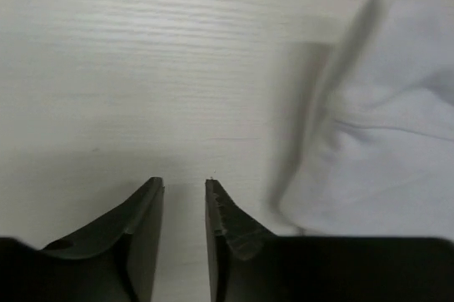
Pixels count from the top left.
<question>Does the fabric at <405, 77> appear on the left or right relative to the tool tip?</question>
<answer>right</answer>
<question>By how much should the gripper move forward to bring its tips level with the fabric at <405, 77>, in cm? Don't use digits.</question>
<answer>three centimetres</answer>
